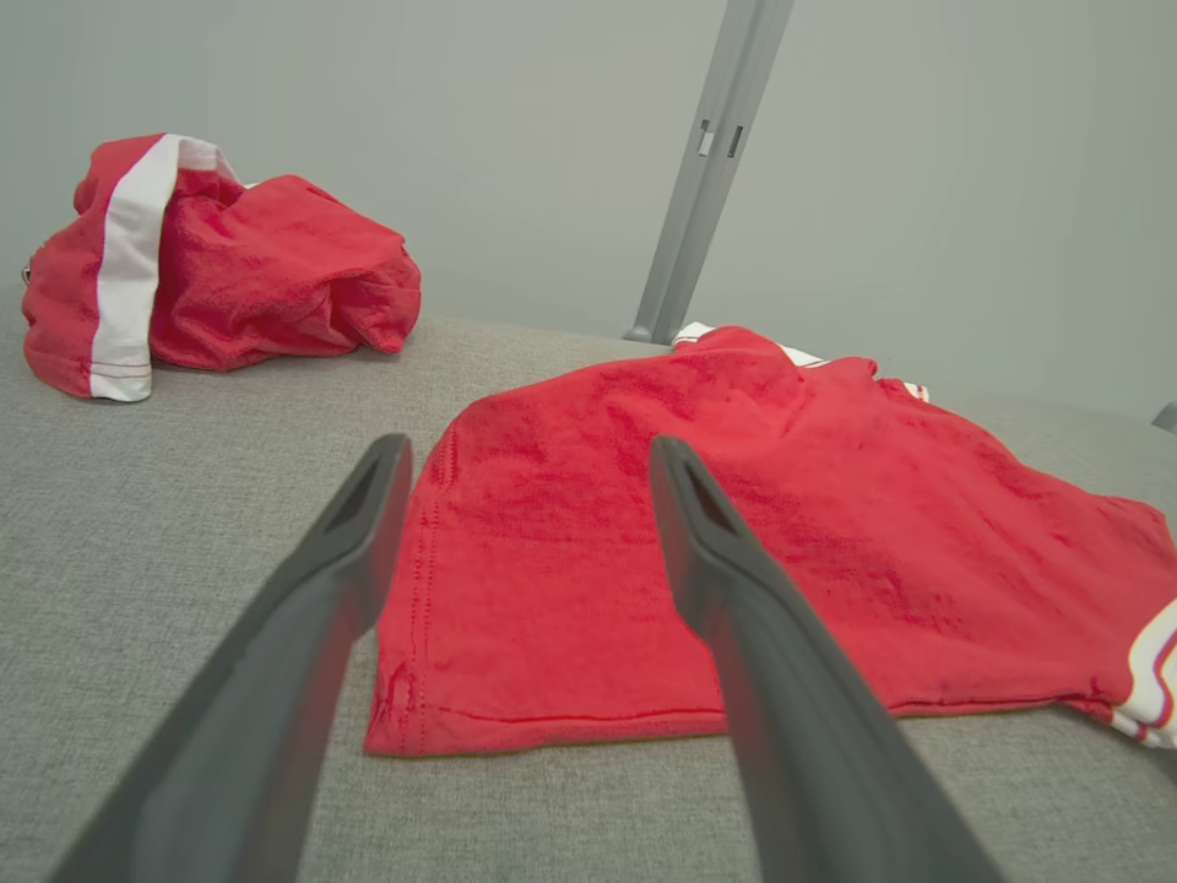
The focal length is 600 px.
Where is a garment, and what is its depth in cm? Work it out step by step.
Position in the image: (213, 274)
Edge pixels: (189, 138), (232, 368)
Size in pixels = sqrt((232 - 189)^2 + (368 - 138)^2) = 234 px
Actual size ≈ 12.4 cm
Depth = focal length * actual size / size in pixels = 600 * 12.4 / 234 = 31.8 cm
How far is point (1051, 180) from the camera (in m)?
0.72
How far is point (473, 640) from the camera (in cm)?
20.5
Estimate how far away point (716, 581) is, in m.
0.08
